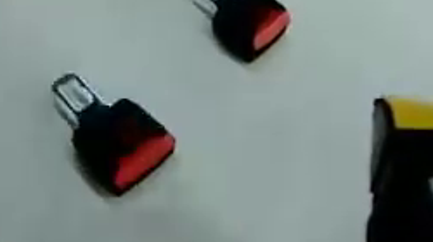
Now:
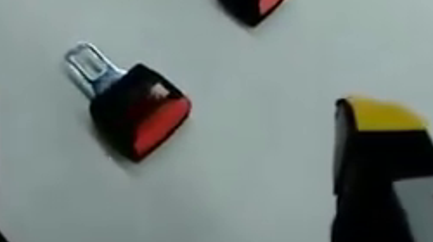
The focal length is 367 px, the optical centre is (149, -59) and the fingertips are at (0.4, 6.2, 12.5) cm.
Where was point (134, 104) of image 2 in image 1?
[116, 138]
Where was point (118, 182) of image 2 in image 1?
[99, 215]
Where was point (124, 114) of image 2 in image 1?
[106, 148]
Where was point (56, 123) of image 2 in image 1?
[41, 154]
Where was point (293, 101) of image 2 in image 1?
[287, 135]
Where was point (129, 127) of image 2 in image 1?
[110, 160]
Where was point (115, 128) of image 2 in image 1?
[96, 161]
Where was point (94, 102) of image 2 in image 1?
[77, 134]
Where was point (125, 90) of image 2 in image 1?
[109, 123]
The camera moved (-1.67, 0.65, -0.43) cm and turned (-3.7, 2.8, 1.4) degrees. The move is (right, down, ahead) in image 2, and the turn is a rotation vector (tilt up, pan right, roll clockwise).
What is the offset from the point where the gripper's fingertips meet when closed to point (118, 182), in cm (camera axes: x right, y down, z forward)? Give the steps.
Same point in image 1: (99, 215)
Lens distortion: too large to triangulate
Depth by eye ≈ 18.5 cm
Right of the camera ≈ -1.8 cm
Down from the camera ≈ 14.5 cm
Offset = (right, down, depth) - fingertips = (-1.8, 14.5, 18.5) - (0.4, 6.2, 12.5) = (-2.2, 8.3, 6.0) cm
Between the fingers? no
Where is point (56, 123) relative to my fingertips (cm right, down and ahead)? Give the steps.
Same point in image 1: (41, 154)
Lens distortion: too large to triangulate
Depth by eye ≈ 21.0 cm
Right of the camera ≈ -6.0 cm
Down from the camera ≈ 11.8 cm
Offset = (right, down, depth) - fingertips = (-6.0, 11.8, 21.0) - (0.4, 6.2, 12.5) = (-6.4, 5.6, 8.5) cm
Between the fingers? no
